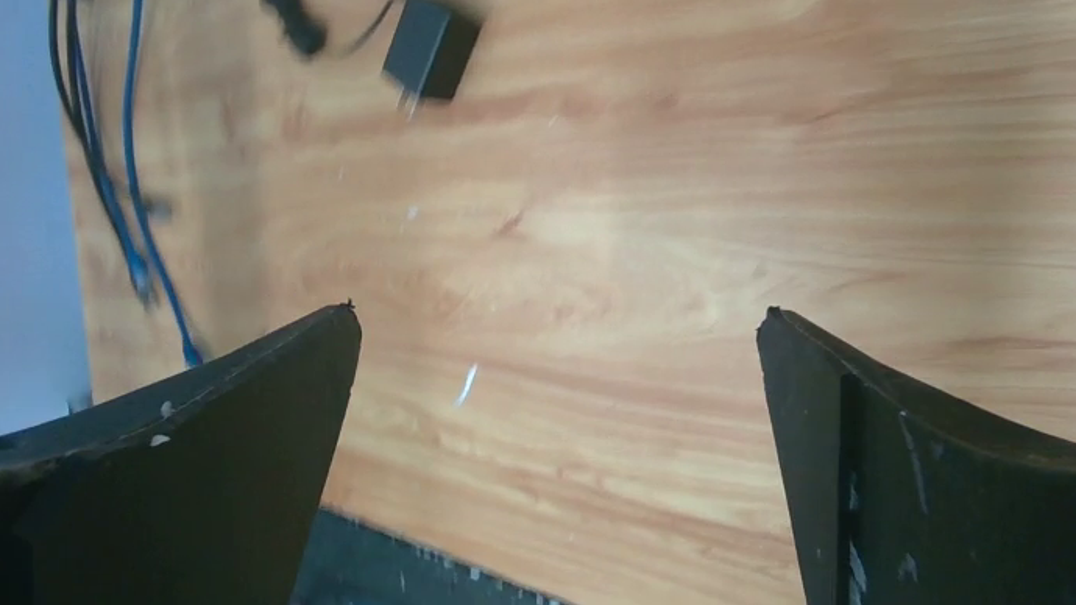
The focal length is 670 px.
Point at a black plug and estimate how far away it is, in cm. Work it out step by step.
Pixel: (438, 28)
Opposite edges: (391, 45), (463, 69)
Size in the image = sqrt((463 - 391)^2 + (69 - 45)^2) = 76 px
Real size ≈ 4.0 cm
Distance = focal length * real size / size in the image = 670 * 4.0 / 76 = 35.3 cm
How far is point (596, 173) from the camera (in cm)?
32.1
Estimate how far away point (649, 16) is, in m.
0.297
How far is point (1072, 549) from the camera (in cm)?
5.3
